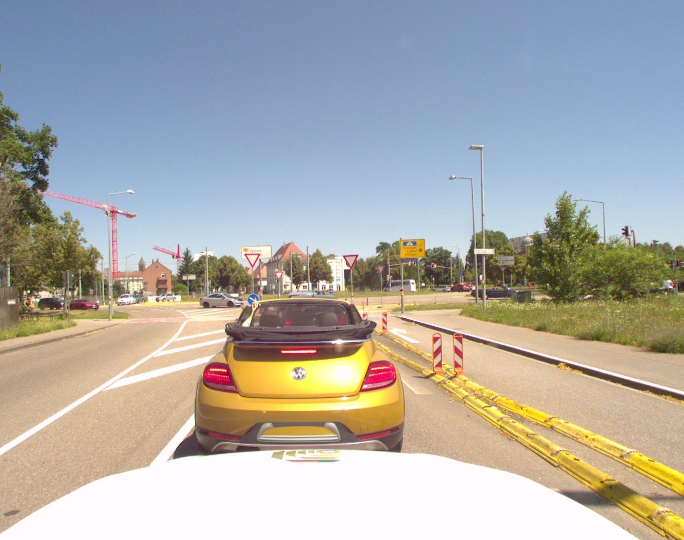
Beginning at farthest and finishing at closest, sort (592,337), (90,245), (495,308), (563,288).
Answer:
1. (90,245)
2. (563,288)
3. (495,308)
4. (592,337)

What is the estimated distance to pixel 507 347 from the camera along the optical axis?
10870mm

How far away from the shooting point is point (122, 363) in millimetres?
9350

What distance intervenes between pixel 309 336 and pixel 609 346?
8985 millimetres

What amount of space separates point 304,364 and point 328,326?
56cm

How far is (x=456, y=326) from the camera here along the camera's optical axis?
15.8 meters

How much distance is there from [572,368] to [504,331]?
554 centimetres

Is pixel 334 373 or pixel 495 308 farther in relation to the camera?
pixel 495 308

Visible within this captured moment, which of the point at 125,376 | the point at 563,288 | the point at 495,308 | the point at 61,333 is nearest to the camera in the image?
the point at 125,376

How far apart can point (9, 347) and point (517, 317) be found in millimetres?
16868

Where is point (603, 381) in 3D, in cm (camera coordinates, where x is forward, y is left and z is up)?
(722, -412, -177)

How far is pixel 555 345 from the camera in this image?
1041 cm

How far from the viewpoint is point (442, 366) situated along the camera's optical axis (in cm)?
766

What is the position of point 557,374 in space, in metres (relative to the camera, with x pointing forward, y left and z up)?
(7.73, -3.65, -1.81)

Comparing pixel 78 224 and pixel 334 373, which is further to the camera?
pixel 78 224

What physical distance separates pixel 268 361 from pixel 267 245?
73.9 ft

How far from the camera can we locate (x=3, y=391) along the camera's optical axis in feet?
21.8

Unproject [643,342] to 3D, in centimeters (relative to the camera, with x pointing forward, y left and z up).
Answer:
(994, -646, -158)

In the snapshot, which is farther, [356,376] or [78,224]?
[78,224]

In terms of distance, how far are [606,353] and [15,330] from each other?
19643mm

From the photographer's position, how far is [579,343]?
10.7 metres

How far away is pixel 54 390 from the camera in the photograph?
654 centimetres

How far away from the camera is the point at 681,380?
22.0ft
